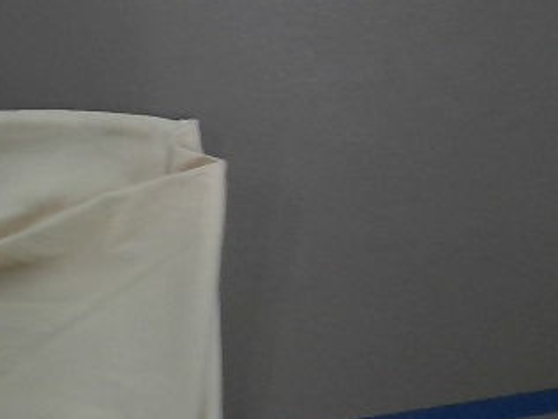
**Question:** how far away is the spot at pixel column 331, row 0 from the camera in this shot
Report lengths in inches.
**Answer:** 15.9 in.

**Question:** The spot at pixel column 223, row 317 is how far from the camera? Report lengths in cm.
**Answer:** 36.9 cm.

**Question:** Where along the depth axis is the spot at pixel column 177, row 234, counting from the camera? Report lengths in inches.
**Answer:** 14.7 in.

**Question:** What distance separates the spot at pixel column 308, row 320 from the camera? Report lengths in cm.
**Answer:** 37.2 cm.

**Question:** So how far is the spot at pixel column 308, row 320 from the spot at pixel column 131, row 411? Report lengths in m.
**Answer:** 0.088 m.

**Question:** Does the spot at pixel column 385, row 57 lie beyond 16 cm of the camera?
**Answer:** Yes.

